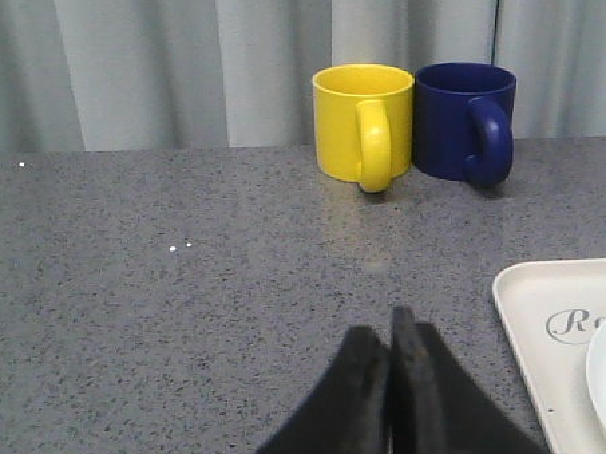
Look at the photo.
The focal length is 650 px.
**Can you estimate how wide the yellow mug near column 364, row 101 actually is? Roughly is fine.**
around 8 cm

